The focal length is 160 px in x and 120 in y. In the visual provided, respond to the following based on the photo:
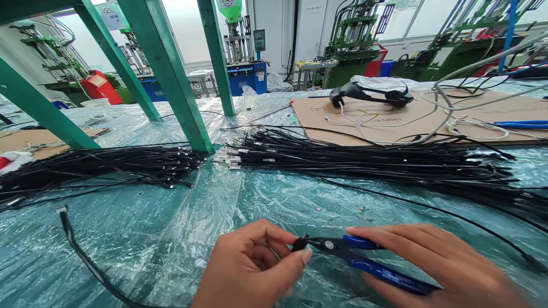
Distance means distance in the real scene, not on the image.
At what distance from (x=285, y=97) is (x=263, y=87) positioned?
2.270m

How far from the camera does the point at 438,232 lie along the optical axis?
0.165m

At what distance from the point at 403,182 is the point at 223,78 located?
2.091 feet

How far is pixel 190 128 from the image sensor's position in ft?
1.111

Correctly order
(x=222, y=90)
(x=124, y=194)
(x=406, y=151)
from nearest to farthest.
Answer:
(x=124, y=194) < (x=406, y=151) < (x=222, y=90)

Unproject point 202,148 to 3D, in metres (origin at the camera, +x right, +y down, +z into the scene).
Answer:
(-0.185, -0.020, 0.382)

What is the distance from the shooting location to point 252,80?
9.358 ft

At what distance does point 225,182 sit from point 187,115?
20.9 cm

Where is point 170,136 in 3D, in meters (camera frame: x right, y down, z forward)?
(-0.384, -0.085, 0.531)

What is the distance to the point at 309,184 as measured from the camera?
0.336 metres

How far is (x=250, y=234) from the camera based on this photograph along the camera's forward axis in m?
0.141

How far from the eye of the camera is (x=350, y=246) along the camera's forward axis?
16.2 centimetres

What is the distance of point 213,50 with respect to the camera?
1.577 feet

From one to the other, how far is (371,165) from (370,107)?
18.34 inches

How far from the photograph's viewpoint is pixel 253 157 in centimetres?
39.4

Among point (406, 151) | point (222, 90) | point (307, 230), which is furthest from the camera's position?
point (222, 90)

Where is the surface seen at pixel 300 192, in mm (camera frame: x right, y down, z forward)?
(46, 97, 317)

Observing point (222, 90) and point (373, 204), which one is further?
point (222, 90)

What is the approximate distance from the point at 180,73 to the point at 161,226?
35.3 cm

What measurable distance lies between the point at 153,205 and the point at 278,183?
0.252 meters

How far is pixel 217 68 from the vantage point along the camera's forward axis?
0.520 metres

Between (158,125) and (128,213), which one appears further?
(158,125)
